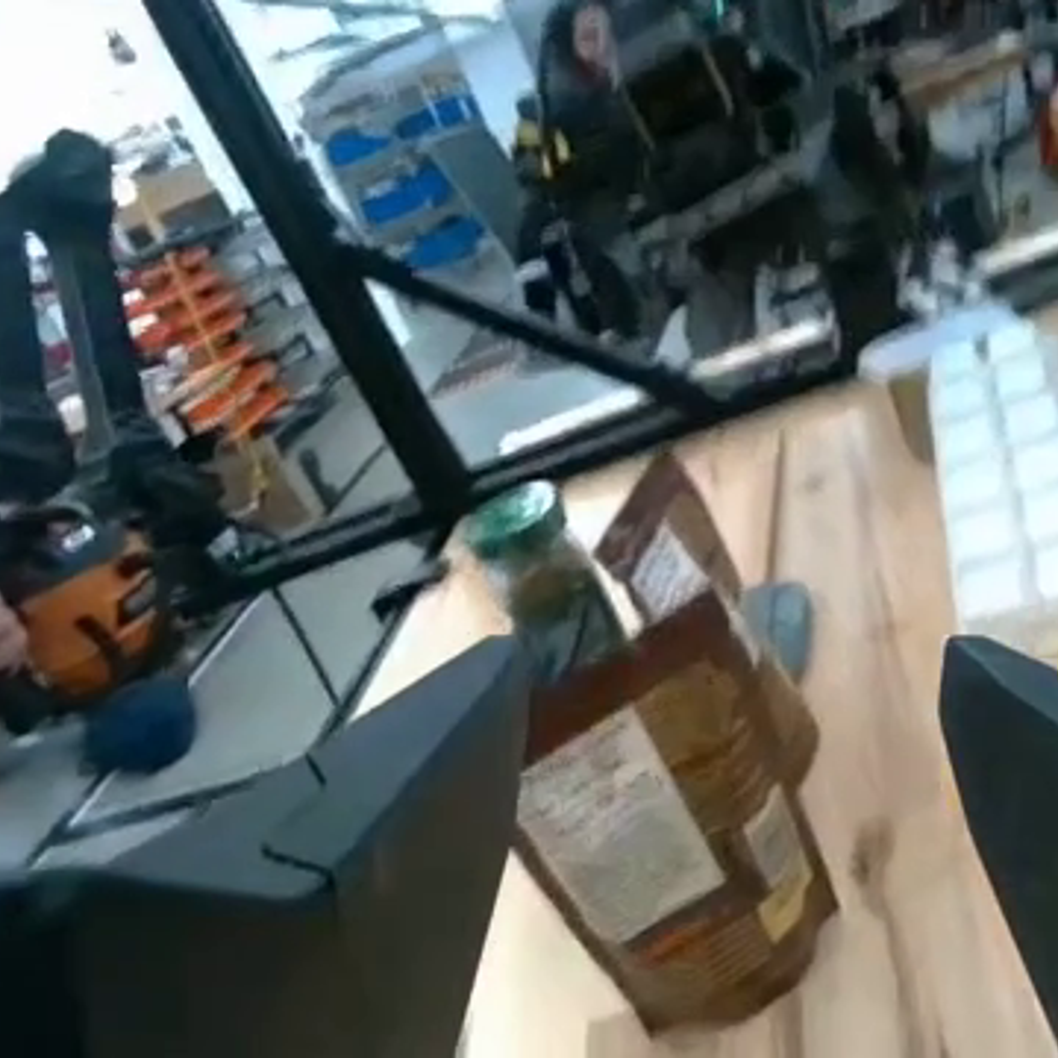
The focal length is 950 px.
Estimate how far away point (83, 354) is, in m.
0.76
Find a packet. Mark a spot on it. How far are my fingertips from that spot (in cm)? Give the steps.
Where the fingertips would meet: pixel (747, 688), depth ≈ 10.9 cm
Packet: pixel (668, 850), depth ≈ 25.7 cm
Forward = object depth - fingertip depth = 25.7 - 10.9 = 14.8 cm
Right of the fingertips ≈ -0.7 cm
Down from the fingertips ≈ 6.9 cm
Distance = sqrt(forward^2 + right^2 + down^2) = sqrt(14.8^2 + (-0.7)^2 + 6.9^2) = 16.3 cm
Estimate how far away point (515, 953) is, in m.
0.34
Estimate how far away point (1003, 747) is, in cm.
9.1
